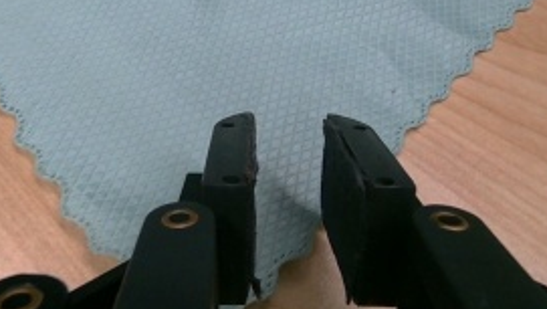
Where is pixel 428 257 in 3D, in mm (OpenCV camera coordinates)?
(23, 15, 66)

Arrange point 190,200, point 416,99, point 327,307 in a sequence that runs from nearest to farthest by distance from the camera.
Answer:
1. point 190,200
2. point 327,307
3. point 416,99

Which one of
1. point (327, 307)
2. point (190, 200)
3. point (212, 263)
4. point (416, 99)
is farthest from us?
point (416, 99)

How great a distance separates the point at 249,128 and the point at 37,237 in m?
0.065

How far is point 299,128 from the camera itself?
131 mm

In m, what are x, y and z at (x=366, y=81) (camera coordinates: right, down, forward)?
(0.029, -0.023, 0.140)

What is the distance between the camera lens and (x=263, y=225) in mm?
115

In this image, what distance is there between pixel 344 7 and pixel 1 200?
123 mm

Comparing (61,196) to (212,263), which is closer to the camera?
(212,263)

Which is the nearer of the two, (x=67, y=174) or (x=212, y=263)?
(x=212, y=263)

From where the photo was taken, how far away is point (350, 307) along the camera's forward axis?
0.111m

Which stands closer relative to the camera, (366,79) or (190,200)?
(190,200)

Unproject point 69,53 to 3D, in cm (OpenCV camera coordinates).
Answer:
(-6.6, -3.2, 13.6)

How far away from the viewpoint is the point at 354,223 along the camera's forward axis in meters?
0.079

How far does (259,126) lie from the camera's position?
131mm

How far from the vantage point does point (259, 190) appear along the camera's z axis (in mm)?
118

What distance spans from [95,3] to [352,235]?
12.0cm

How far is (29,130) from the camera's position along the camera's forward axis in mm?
124

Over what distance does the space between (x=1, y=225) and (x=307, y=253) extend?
0.267 feet

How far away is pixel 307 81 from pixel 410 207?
72 mm

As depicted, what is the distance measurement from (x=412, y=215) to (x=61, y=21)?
0.128 meters

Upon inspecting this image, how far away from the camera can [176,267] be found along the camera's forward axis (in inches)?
2.38

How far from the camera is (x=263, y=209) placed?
115mm
